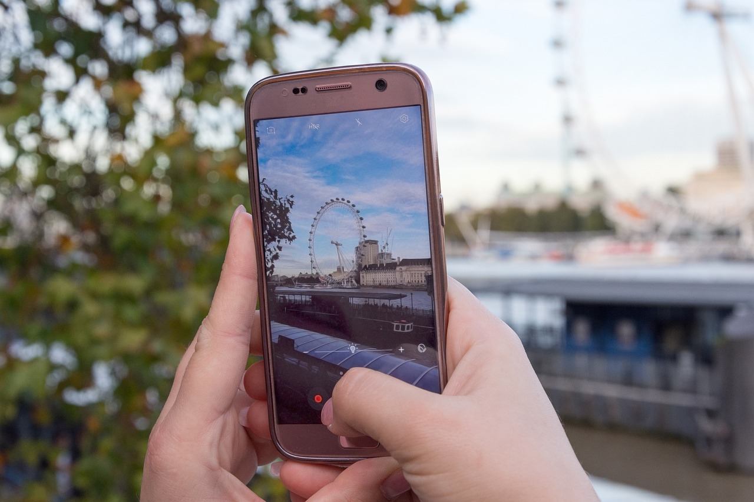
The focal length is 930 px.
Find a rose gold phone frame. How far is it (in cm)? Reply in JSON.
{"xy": [320, 102], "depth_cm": 33.3}
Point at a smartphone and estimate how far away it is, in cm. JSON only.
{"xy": [344, 241], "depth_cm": 32.4}
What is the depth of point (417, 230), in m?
0.321
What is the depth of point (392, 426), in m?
0.276
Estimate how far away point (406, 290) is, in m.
0.324
